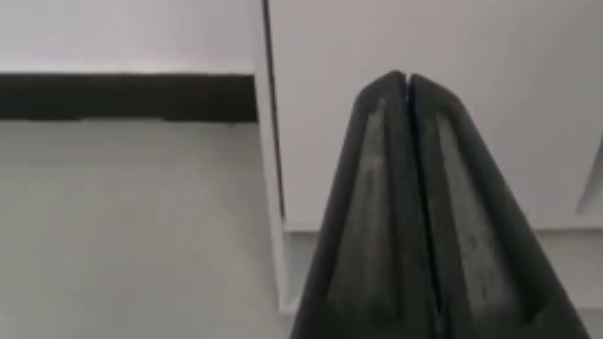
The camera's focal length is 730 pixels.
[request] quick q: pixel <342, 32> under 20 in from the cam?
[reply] yes
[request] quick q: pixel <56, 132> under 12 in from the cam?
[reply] no
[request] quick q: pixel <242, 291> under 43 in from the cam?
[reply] yes
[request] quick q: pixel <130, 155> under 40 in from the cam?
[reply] yes
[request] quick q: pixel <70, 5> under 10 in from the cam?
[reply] no
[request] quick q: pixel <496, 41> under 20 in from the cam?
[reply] yes
